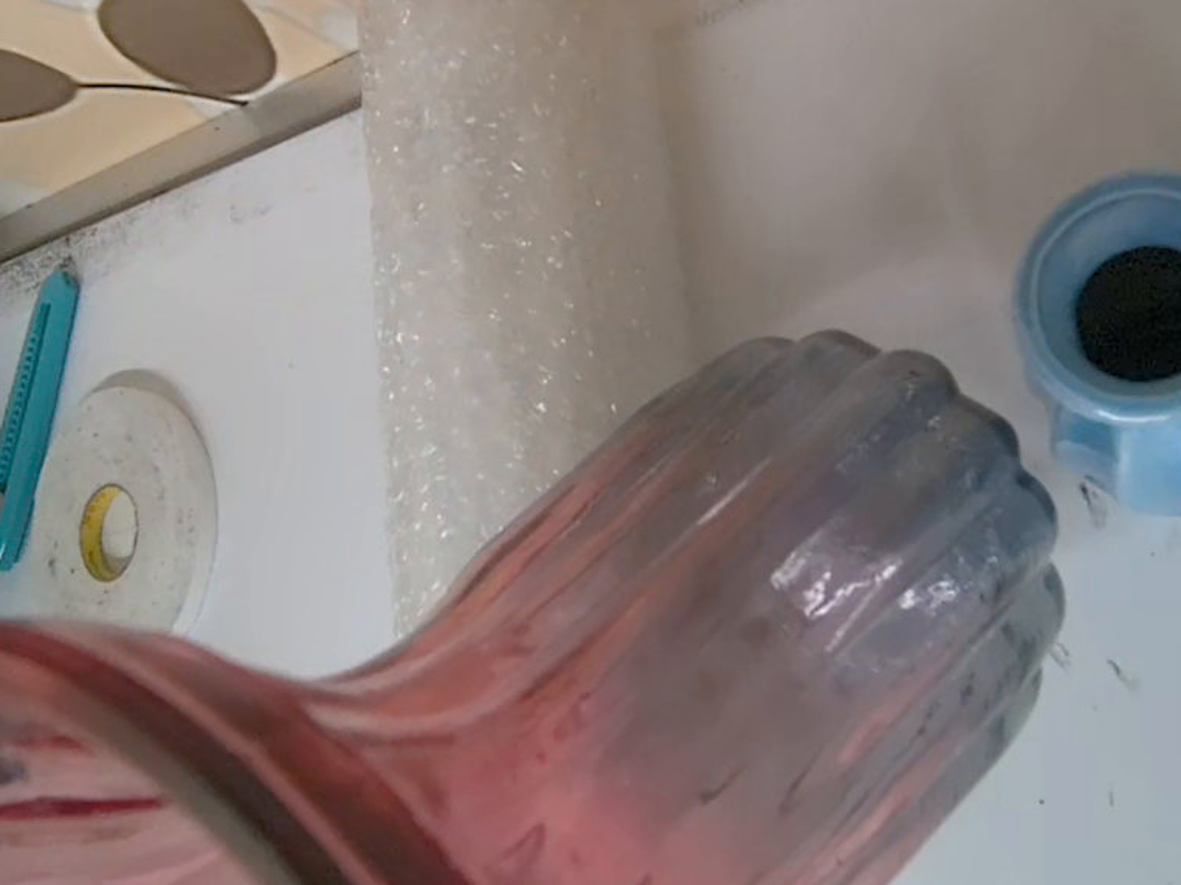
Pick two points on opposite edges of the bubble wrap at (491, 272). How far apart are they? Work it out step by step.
Actual size: about 9.0 cm
Opposite edges: (376, 279), (678, 261)
Size in the image = sqrt((678 - 376)^2 + (279 - 261)^2) = 303 px
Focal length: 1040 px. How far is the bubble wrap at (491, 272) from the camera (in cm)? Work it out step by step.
Distance = focal length * actual size / size in the image = 1040 * 9.0 / 303 = 30.9 cm
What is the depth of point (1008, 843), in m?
0.278
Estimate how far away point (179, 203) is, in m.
0.483
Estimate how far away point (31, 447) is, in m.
0.512
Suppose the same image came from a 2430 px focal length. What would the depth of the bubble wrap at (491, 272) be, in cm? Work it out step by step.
Distance = focal length * actual size / size in the image = 2430 * 9.0 / 303 = 72.2 cm
